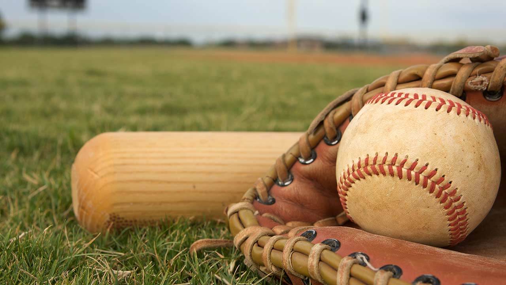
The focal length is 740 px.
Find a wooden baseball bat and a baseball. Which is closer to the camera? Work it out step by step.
Wooden baseball bat: at (168, 174), depth ≈ 44.1 cm
Baseball: at (418, 167), depth ≈ 34.6 cm
Comparison: 34.6 < 44.1
Closer to the camera: baseball
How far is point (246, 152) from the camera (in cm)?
46.1
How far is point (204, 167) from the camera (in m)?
0.45
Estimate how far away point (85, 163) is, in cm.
44.3
